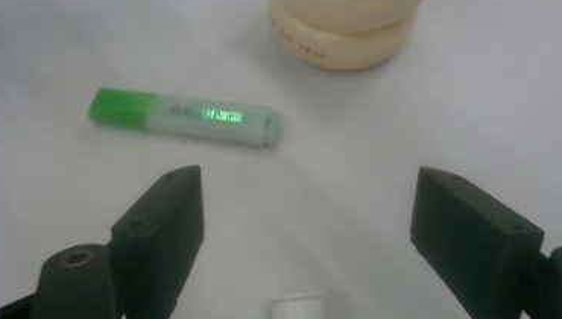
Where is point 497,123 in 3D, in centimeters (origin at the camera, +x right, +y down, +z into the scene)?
(14.0, -2.3, 21.4)

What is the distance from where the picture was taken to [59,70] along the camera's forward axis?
23.8 cm

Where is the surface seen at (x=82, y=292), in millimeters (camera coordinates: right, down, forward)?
(-33, 22, 54)

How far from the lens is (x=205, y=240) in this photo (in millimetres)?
183

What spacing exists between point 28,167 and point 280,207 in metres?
0.160

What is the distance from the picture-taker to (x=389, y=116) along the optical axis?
0.217 metres

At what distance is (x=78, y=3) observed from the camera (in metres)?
0.269

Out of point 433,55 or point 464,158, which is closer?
point 464,158

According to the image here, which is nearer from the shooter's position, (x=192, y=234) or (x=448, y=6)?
(x=192, y=234)

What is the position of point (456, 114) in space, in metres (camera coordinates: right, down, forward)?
(0.115, -0.029, 0.217)

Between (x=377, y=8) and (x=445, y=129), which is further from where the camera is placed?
(x=445, y=129)

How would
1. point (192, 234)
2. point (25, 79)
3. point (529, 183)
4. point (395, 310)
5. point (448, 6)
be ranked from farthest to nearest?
point (448, 6), point (25, 79), point (529, 183), point (395, 310), point (192, 234)

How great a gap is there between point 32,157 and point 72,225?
0.191 feet

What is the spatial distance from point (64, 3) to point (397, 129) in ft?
0.921

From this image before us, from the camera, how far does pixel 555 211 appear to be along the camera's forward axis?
188 millimetres

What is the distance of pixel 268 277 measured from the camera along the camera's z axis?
0.174 metres

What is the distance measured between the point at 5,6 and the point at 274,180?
10.64 inches

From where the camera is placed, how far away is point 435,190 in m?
0.087

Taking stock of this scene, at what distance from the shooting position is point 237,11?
0.262 meters

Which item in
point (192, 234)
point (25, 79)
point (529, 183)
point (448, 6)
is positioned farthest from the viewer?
point (448, 6)

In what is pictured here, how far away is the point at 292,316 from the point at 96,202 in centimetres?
13.2

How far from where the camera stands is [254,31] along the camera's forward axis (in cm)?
25.3

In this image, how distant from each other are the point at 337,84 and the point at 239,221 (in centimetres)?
11.5
